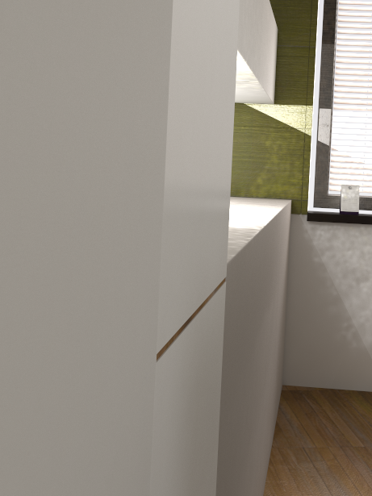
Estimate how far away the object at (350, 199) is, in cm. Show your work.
Endpoints: (350, 185), (349, 214)
Physical size ≈ 16.9 cm
Size in the image = √((350 - 349)² + (214 - 185)²) = 29 px
Focal length ≈ 720 px
Distance = focal length · physical size / size in the image = 720 · 16.9 / 29 = 419.6 cm
